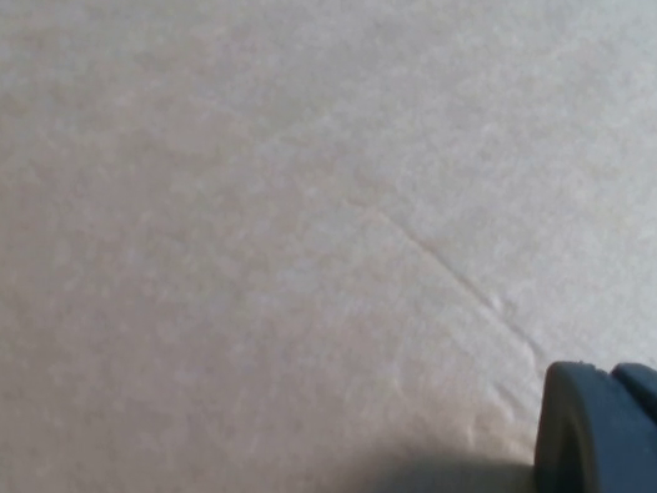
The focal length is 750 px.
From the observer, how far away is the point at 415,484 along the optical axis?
125 millimetres

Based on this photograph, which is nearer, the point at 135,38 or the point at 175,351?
the point at 175,351

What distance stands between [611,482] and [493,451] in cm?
5.0

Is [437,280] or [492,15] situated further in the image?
[492,15]

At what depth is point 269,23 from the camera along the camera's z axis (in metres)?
0.180

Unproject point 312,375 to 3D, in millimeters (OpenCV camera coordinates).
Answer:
(-3, 23, 131)

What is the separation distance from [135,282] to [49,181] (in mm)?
27

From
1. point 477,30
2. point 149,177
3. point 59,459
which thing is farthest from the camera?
point 477,30

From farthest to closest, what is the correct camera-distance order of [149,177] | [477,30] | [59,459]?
1. [477,30]
2. [149,177]
3. [59,459]

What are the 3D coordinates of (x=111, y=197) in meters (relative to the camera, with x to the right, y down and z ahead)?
(-0.041, -0.009, 0.142)

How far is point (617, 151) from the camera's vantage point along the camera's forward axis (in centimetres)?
18.6

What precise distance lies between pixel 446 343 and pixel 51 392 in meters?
0.070

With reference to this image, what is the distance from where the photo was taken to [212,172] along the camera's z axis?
15.1cm

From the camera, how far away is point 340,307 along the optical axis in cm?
14.1

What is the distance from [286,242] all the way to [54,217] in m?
0.043

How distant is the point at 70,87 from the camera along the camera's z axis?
0.155m

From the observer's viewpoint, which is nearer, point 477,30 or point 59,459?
point 59,459

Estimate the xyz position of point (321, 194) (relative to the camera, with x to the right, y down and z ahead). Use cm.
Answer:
(-0.1, -1.1, 15.5)

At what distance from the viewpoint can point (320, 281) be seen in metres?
0.143

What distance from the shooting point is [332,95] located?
0.565 ft

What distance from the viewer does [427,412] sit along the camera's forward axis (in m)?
0.133

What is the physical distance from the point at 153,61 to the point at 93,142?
2.6 centimetres

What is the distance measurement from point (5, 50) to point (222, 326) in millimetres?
76
